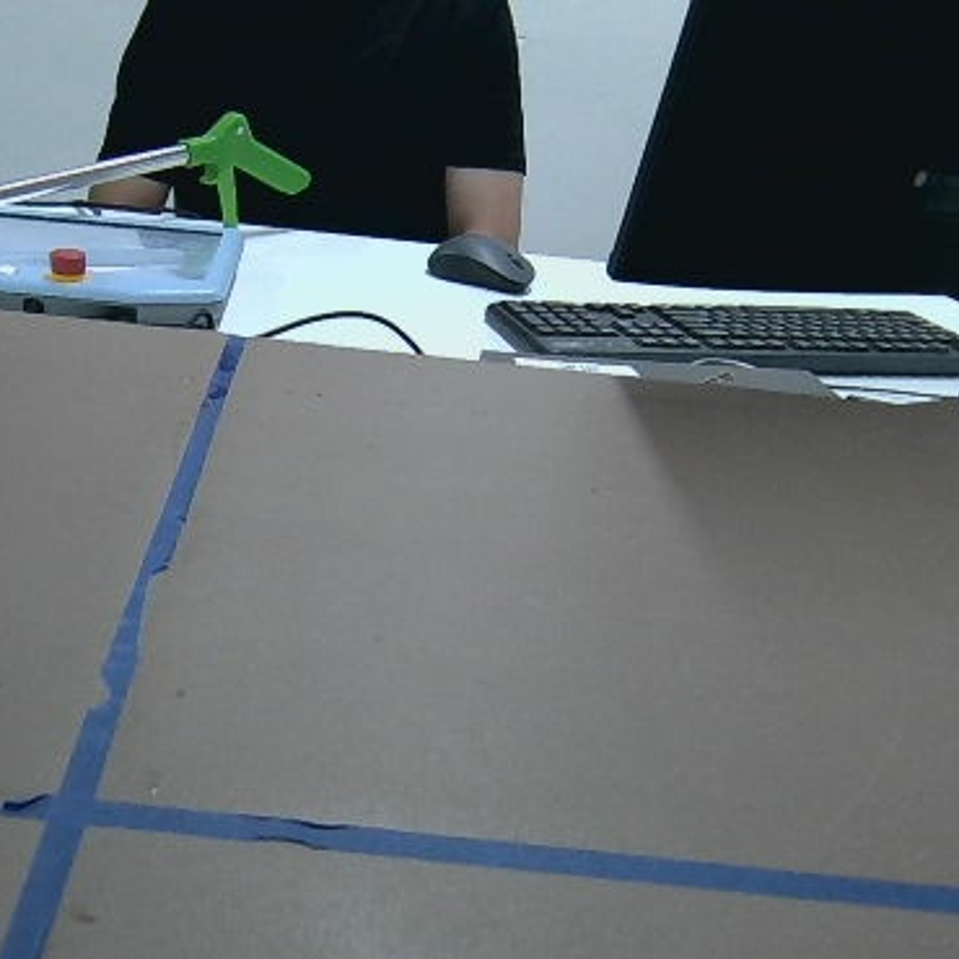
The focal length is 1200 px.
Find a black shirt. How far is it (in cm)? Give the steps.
Location: (395, 92)
Endpoints: (110, 120), (522, 120)
Size in the image = 522 - 110 = 412 px
Actual size: about 49.0 cm
Depth = focal length * actual size / size in the image = 1200 * 49.0 / 412 = 142.7 cm
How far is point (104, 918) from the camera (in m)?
0.28
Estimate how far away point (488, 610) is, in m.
0.43
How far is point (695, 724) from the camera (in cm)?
37.7
